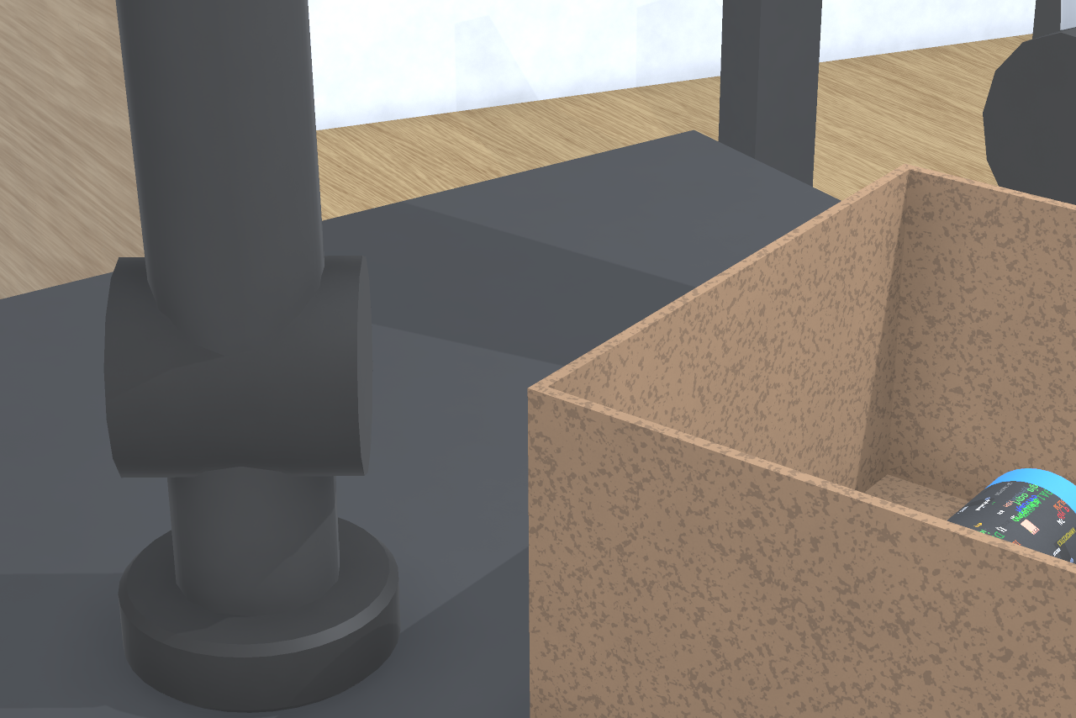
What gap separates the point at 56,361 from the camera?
130.2cm

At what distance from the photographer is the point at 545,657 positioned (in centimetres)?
94.1

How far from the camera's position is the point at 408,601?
1072 millimetres

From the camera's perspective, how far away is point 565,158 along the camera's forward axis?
3.44m

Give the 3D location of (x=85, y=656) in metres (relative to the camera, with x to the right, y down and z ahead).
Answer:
(-0.204, 0.134, 1.031)

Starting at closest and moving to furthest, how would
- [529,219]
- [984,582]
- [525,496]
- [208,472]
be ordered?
[984,582] < [208,472] < [525,496] < [529,219]

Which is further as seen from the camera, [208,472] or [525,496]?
[525,496]

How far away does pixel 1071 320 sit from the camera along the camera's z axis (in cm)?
107.5

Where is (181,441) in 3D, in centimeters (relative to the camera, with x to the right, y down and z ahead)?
(-14.7, 3.4, 94.8)

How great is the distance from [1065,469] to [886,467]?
100 millimetres

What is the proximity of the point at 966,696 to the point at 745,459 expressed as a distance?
11.6 cm

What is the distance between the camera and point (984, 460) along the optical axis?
1.13 m

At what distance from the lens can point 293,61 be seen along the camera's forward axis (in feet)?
2.91

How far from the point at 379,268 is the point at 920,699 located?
0.66 m

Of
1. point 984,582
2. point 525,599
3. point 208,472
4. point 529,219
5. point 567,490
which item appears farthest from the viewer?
point 529,219

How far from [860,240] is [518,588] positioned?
0.754ft

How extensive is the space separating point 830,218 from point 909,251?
0.08 meters

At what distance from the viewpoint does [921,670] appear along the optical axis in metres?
0.82

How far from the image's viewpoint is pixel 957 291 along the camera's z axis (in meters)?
1.11

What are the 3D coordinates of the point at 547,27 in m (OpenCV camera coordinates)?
(0.015, -0.524, 3.626)

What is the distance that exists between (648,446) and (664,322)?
101 millimetres

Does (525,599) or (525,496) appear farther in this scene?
(525,496)
